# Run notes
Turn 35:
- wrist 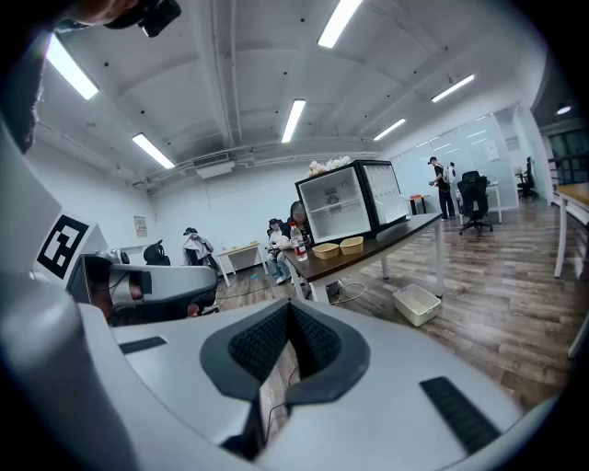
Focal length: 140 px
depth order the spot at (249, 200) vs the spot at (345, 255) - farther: the spot at (249, 200)
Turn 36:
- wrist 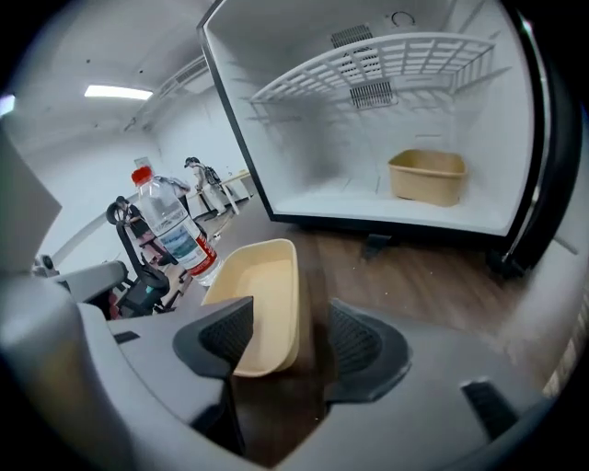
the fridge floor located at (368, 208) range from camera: 0.2 meters
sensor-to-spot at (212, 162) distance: 2.9 meters
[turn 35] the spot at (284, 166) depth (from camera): 3.9 meters
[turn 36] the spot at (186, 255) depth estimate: 0.2 meters
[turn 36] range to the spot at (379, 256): 0.2 meters
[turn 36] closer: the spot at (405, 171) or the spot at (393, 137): the spot at (405, 171)
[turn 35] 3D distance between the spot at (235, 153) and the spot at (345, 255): 3.9 meters
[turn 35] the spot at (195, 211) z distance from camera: 3.5 meters
